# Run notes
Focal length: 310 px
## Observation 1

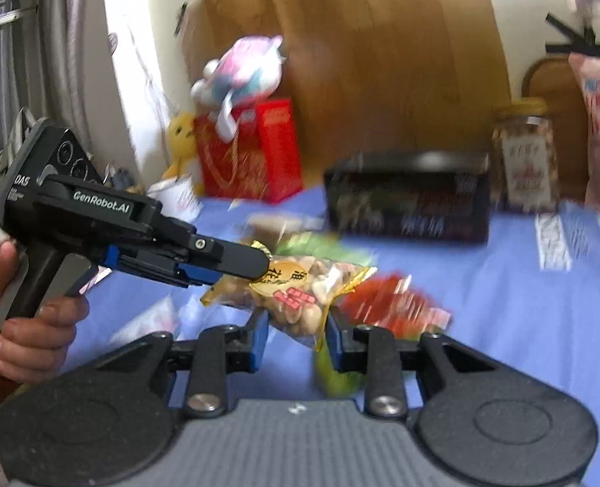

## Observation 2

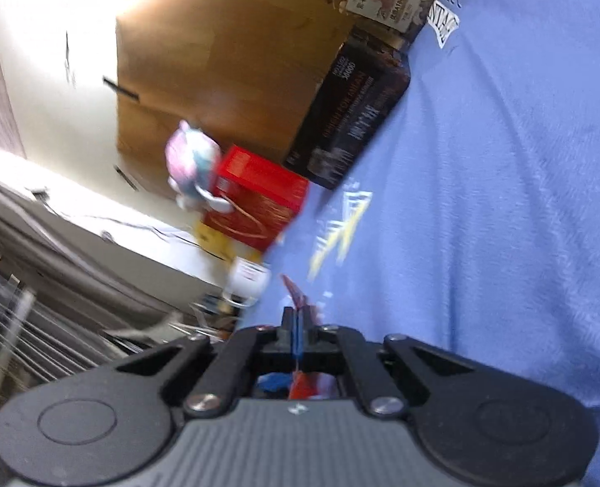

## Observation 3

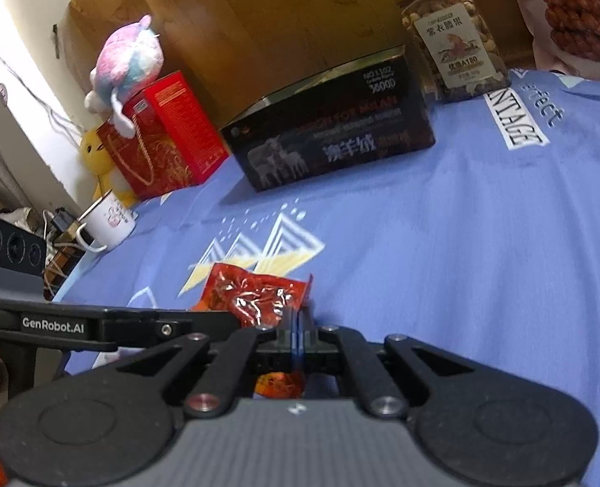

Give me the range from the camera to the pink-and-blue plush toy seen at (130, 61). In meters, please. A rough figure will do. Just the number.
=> 0.38
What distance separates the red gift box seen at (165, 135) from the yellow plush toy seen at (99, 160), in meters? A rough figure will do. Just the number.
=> 0.23
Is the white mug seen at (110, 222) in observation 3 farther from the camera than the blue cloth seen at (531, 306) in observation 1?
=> Yes
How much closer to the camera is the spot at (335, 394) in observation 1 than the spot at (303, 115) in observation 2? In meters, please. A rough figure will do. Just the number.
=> 0.42
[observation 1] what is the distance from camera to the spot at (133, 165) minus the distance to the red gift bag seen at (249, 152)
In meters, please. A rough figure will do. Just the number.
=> 0.26
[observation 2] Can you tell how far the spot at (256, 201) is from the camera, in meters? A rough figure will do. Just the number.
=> 0.64
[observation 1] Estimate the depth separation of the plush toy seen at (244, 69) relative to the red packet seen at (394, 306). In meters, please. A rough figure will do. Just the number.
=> 0.26
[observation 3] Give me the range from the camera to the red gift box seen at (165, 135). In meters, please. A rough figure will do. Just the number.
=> 0.45
